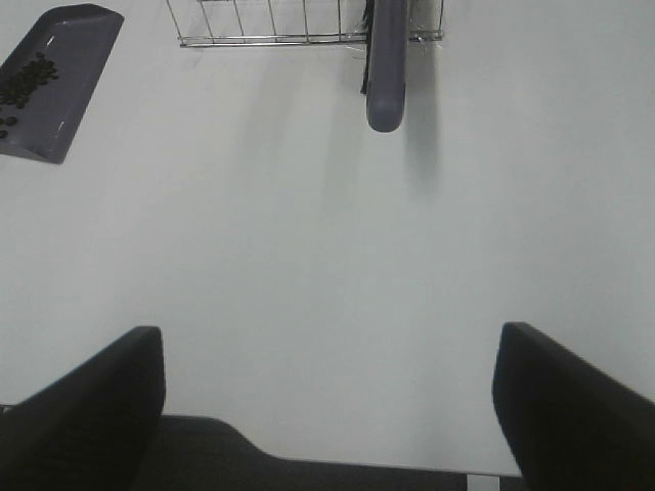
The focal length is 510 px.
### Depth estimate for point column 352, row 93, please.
About 21.1 inches.

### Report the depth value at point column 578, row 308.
About 16.2 inches.

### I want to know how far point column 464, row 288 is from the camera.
About 16.7 inches.

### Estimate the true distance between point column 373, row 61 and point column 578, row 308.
About 9.9 inches.

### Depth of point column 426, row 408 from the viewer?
About 15.1 inches.

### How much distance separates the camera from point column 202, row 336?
About 16.7 inches.

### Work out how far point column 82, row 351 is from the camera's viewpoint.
About 16.8 inches.

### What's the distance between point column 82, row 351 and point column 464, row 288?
About 12.6 inches.

